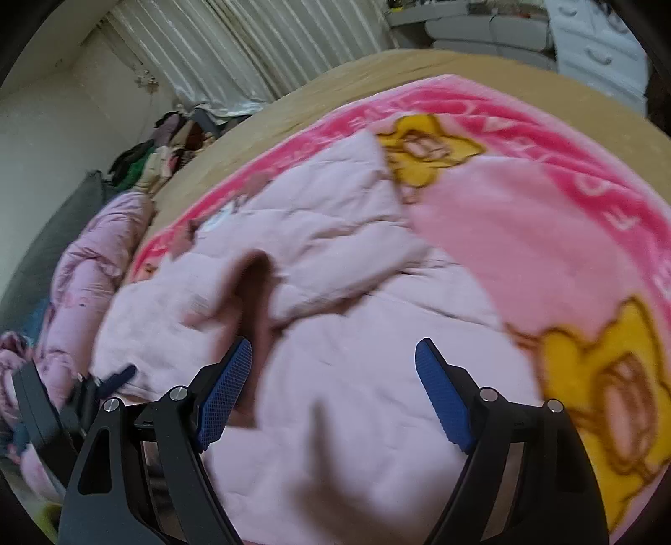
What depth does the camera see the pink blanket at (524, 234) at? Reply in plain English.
In camera coordinates, the pink blanket at (524, 234) has a depth of 17.1 cm.
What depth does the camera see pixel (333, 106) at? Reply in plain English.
In camera coordinates, pixel (333, 106) has a depth of 59.6 cm.
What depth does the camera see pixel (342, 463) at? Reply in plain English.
In camera coordinates, pixel (342, 463) has a depth of 12.1 cm.
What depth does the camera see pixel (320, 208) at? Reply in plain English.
In camera coordinates, pixel (320, 208) has a depth of 24.3 cm.
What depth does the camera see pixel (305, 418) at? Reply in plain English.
In camera coordinates, pixel (305, 418) has a depth of 15.1 cm.
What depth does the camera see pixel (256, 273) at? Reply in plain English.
In camera coordinates, pixel (256, 273) has a depth of 21.6 cm.
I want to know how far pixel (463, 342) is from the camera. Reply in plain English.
The estimated depth of pixel (463, 342) from the camera is 12.7 cm.
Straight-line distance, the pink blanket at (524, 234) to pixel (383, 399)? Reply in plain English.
The actual distance between the pink blanket at (524, 234) and pixel (383, 399) is close to 17.3 cm.
